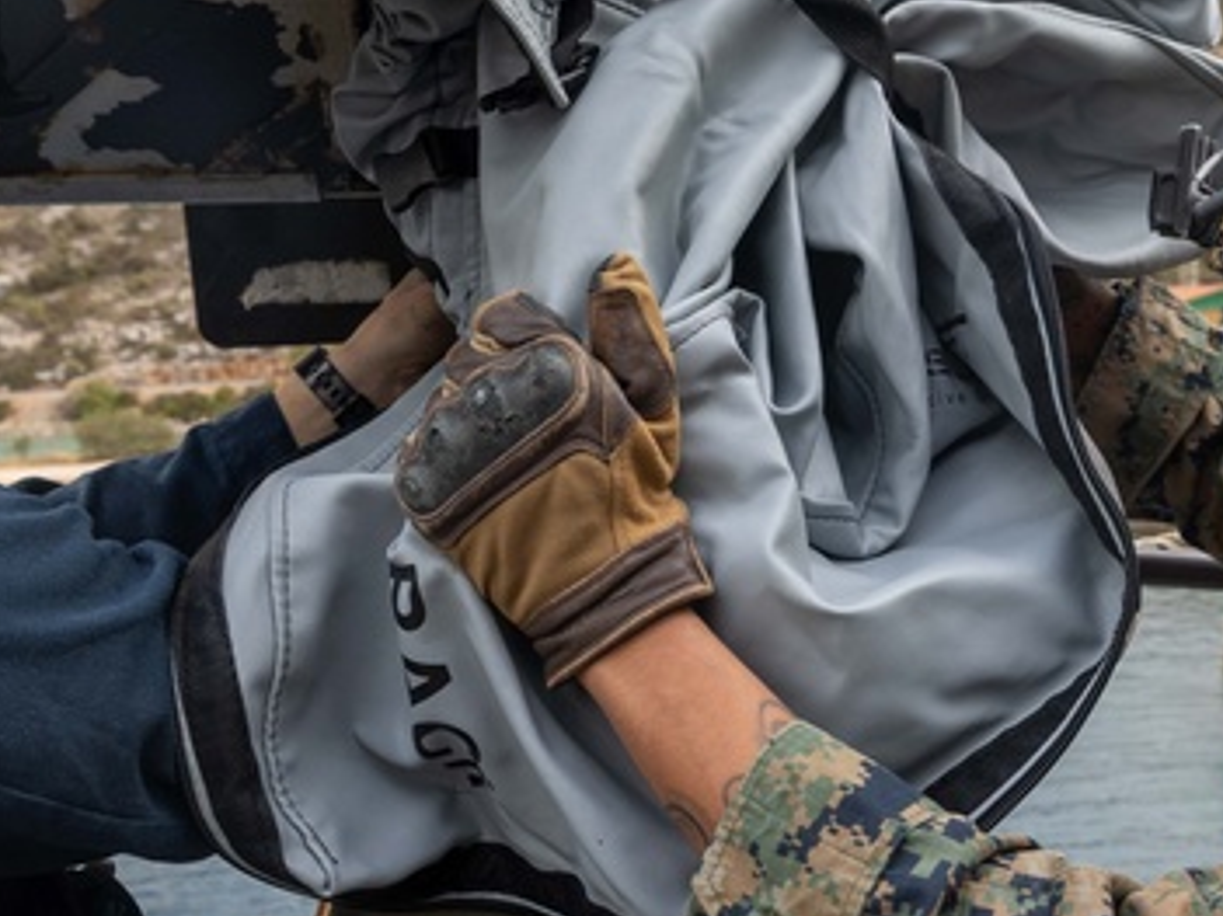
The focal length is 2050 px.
Before I pick it up, is the tan and black tactical glove wider than 50mm?
Answer: Yep
How far does the camera sit from the tan and black tactical glove?
Answer: ~652mm
